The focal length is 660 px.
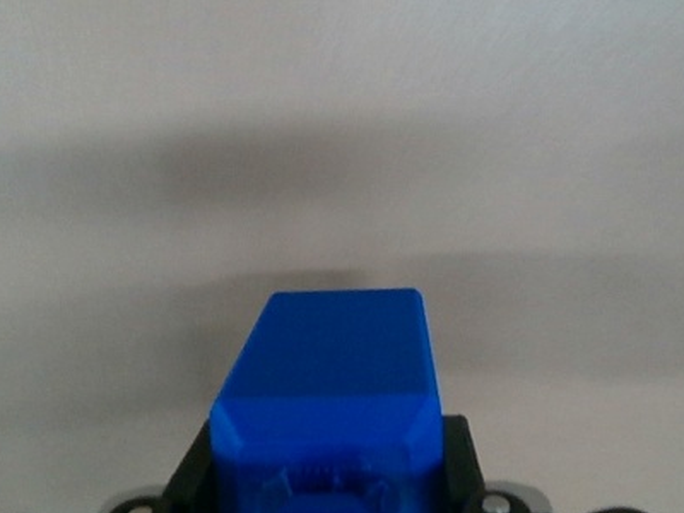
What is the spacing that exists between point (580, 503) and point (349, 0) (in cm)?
22.1

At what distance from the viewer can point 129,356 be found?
269 millimetres

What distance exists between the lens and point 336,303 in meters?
0.183

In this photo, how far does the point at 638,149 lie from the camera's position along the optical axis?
0.234 meters

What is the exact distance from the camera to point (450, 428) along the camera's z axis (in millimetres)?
139

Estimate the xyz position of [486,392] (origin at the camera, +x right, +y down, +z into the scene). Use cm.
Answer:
(5.8, 5.4, 26.4)

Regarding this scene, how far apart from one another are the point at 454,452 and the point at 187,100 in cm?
16.4

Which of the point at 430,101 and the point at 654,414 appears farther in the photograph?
the point at 654,414

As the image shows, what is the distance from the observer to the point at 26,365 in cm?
27.3

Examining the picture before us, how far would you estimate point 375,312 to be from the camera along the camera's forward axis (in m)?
0.175

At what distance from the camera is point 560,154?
0.236m

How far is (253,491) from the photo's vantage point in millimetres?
129

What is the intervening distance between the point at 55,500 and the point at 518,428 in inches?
7.67

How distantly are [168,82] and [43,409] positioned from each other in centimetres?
14.3

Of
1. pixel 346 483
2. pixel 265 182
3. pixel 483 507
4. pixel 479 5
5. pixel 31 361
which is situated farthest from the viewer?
pixel 31 361

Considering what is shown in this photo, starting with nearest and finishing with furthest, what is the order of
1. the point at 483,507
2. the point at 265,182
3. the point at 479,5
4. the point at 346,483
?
the point at 483,507 → the point at 346,483 → the point at 479,5 → the point at 265,182

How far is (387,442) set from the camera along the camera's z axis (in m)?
0.125

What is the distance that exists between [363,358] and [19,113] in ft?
0.567

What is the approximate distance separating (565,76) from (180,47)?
138mm

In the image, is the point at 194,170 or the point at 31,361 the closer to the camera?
the point at 194,170

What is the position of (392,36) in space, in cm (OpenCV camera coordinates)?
(1.8, -7.8, 22.9)

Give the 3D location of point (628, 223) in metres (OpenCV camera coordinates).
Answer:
(0.108, -0.012, 0.241)

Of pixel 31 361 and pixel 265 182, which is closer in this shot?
pixel 265 182
